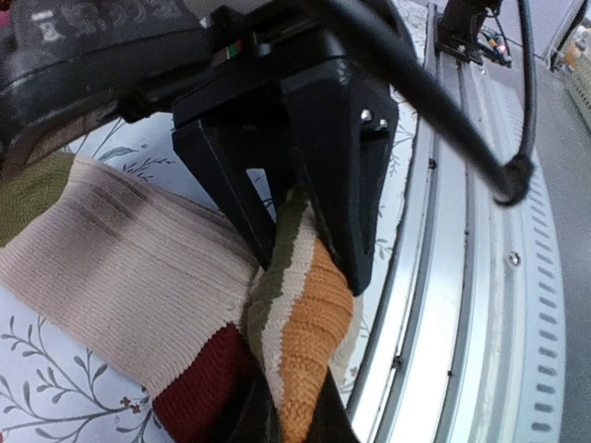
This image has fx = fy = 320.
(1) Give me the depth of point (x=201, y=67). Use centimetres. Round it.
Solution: Close to 6cm.
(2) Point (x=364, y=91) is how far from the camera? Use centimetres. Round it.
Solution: Somewhere near 9cm.
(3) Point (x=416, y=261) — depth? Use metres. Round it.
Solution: I'd estimate 0.16m.
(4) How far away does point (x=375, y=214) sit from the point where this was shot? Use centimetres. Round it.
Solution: Somewhere near 12cm.
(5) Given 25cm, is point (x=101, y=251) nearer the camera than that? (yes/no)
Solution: yes
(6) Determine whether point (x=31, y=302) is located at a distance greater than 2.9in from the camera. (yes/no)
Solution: yes
